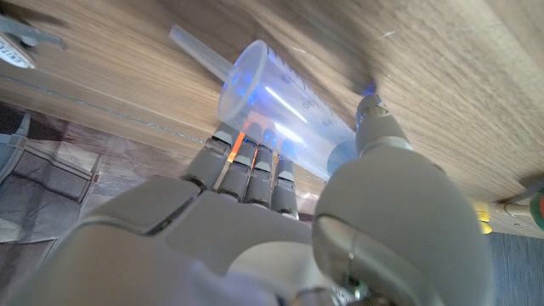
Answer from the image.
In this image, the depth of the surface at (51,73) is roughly 229 mm.
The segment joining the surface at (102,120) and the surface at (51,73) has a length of 190 mm.
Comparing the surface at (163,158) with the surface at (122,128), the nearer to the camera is the surface at (122,128).
